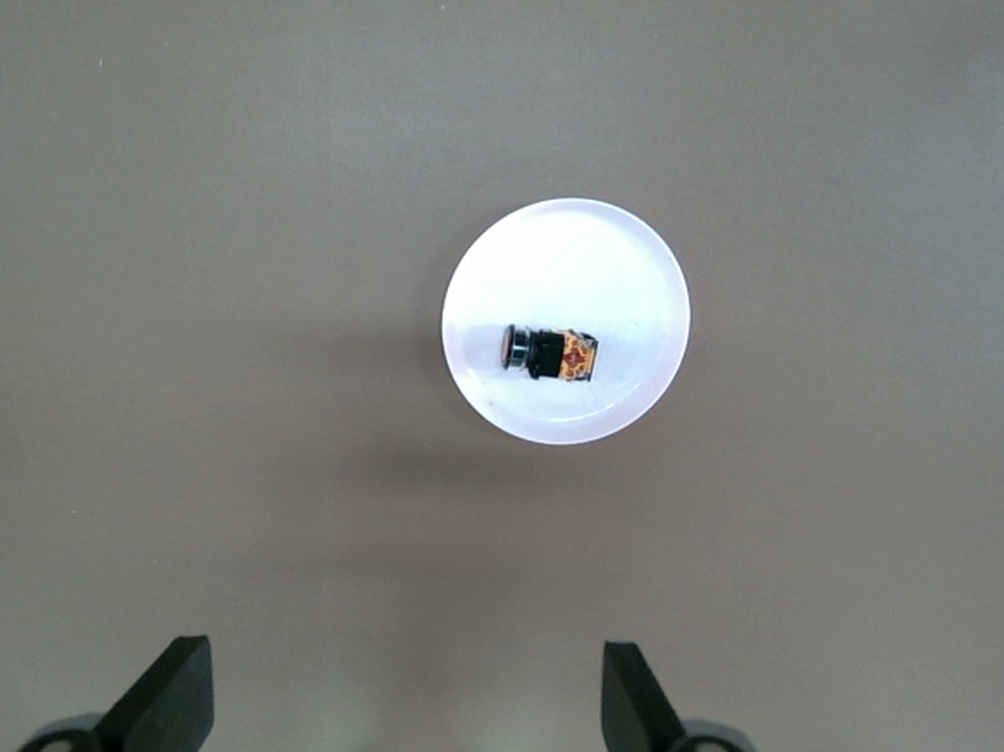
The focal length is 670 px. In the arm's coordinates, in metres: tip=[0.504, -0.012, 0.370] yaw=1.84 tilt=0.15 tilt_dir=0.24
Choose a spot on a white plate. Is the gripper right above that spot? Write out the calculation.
White plate: pixel (569, 262)
Going straight down, the gripper lands at: (440, 365)
Gap right in the picture ≈ 0.098 m
Gap up in the picture ≈ 0.078 m
Picture right, in the arm's axes = (cos(yaw), sin(yaw)) = (cos(1.84), sin(1.84)) = (-0.266, 0.964)
Picture up, in the arm's axes = (-sin(yaw), cos(yaw)) = (-0.964, -0.266)
Move = gap right * picture right + gap up * picture up = 0.098 * (-0.266, 0.964) + 0.078 * (-0.964, -0.266) = (-0.101, 0.074) m
New position = tip + move = (0.504, -0.012) + (-0.101, 0.074) = (0.403, 0.062) m
Distance to move = sqrt((-0.101)^2 + 0.074^2) = 0.125 m
Lined up (within 0.02 m)? 0.125 >= 0.02, so no
